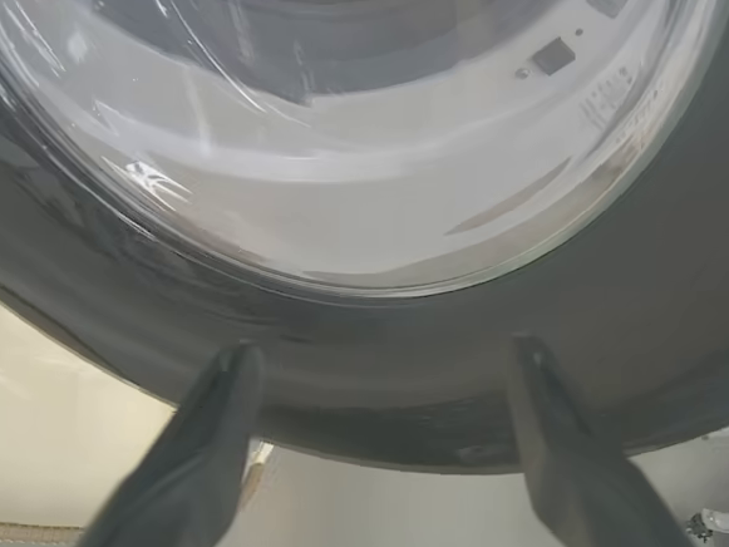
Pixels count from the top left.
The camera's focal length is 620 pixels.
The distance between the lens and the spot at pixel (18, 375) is 533 mm.
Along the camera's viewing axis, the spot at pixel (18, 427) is 519 mm out.
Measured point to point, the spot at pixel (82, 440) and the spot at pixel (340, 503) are 274 mm apart.
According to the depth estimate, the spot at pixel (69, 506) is 517 mm from the camera.
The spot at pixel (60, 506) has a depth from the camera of 513 mm.
